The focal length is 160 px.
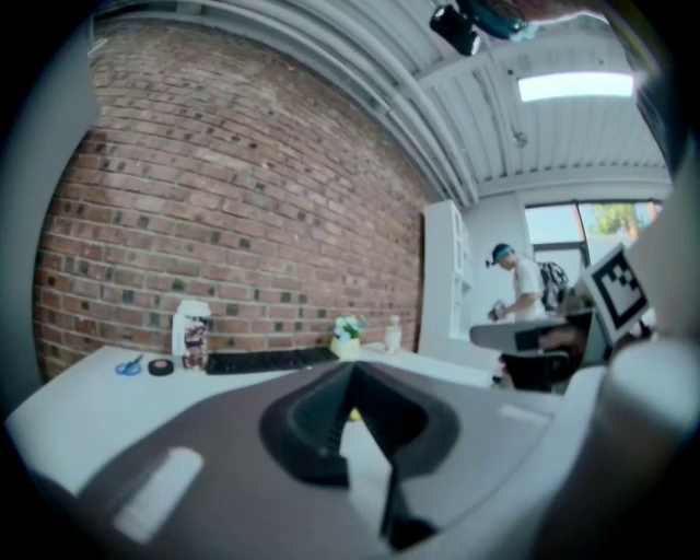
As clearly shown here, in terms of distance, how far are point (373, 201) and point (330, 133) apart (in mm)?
480

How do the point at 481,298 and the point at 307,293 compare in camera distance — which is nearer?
the point at 307,293

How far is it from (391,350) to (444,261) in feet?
2.911

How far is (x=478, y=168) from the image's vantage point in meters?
1.715

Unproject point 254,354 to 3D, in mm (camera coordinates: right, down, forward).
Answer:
(-322, 254, 477)

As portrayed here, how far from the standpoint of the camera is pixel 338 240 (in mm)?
786

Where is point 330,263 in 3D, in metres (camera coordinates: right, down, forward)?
(-0.091, -0.075, 0.754)

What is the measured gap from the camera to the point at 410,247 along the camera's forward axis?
1.276 m

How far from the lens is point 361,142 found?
0.921 metres

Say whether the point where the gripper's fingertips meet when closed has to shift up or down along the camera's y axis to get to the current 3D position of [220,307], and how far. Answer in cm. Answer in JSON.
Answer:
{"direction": "down", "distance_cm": 4.1}

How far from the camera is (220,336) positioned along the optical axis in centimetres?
44.4

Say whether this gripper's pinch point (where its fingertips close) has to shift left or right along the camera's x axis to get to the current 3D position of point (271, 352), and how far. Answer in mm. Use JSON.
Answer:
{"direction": "left", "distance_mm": 289}

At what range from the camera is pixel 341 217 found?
0.803 meters

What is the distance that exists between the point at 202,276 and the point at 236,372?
31.2cm

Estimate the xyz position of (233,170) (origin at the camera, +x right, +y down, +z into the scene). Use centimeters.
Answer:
(-42.7, -39.9, 45.9)

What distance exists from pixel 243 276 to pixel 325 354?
0.409 meters

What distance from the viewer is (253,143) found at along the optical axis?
494 mm

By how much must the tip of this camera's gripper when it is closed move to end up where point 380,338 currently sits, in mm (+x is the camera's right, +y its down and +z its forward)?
(177, 320, 881)

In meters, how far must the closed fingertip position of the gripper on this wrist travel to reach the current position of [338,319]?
0.518

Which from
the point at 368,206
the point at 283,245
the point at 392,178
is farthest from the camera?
the point at 392,178

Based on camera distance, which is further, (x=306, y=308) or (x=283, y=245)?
(x=306, y=308)

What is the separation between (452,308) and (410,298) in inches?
12.95

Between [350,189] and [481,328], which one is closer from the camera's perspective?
[481,328]

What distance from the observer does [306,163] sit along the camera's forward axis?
0.663 metres

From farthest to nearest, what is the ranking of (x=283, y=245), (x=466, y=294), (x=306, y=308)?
(x=466, y=294) > (x=306, y=308) > (x=283, y=245)

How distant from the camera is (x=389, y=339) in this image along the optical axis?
701mm

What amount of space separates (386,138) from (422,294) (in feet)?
4.673
